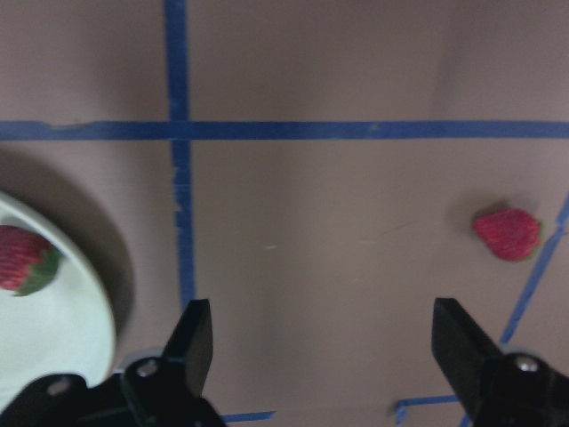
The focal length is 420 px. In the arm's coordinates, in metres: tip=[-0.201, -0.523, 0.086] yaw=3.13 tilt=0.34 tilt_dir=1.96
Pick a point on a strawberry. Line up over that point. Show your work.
Strawberry: pixel (28, 257)
Going straight down, the gripper lands at: (292, 204)
Error right in the image ≈ -0.133 m
Error up in the image ≈ -0.003 m
Image right, in the arm's axes = (cos(yaw), sin(yaw)) = (cos(3.13), sin(3.13)) = (-1.000, 0.012)
Image up, in the arm's axes = (-sin(yaw), cos(yaw)) = (-0.012, -1.000)
Move = error right × image right + error up × image up = -0.133 × (-1.000, 0.012) + (-0.003) × (-0.012, -1.000) = (0.133, 0.001) m
New position = tip + move = (-0.201, -0.523) + (0.133, 0.001) = (-0.068, -0.522) m
Distance to move = √(0.133² + 0.001²) = 0.133 m
Lined up to begin with (within 0.02 m)? 0.133 ≥ 0.02, so no
